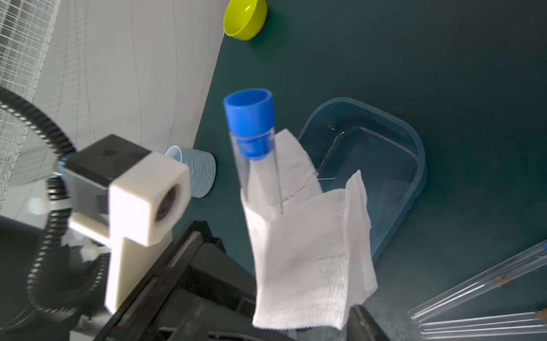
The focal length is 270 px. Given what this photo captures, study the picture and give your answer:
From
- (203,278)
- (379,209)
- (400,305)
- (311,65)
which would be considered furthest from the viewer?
(311,65)

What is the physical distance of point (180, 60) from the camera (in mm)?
663

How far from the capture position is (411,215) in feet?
1.035

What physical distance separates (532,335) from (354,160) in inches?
9.24

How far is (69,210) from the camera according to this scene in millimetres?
142

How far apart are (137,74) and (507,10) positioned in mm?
649

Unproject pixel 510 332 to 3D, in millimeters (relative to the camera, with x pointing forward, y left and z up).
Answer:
(240, -215, -137)

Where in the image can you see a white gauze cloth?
(307, 261)

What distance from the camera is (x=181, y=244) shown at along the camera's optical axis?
6.43 inches

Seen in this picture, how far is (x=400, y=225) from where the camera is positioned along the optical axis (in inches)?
12.61

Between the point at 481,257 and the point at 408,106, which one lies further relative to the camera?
the point at 408,106

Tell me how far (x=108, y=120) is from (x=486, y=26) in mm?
669

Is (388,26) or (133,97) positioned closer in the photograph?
(388,26)

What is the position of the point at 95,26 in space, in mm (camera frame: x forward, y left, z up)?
(538, 362, 274)

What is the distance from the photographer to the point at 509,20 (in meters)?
0.295

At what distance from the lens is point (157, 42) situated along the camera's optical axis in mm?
621

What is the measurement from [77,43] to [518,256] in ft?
2.440

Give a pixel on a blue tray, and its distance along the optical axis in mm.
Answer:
(406, 170), 327 mm

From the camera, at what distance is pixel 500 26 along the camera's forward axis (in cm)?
29.9
